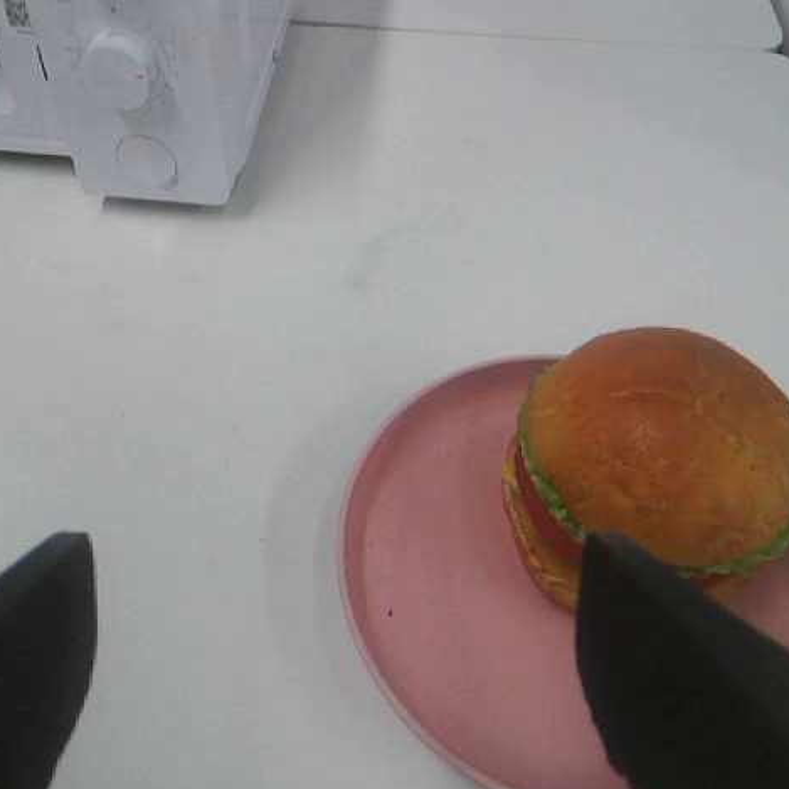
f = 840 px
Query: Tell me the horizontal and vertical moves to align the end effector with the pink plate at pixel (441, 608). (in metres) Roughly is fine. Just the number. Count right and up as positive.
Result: (+0.05, -0.15)
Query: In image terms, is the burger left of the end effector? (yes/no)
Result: No.
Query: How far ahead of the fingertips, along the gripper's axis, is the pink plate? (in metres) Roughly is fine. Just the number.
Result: 0.20
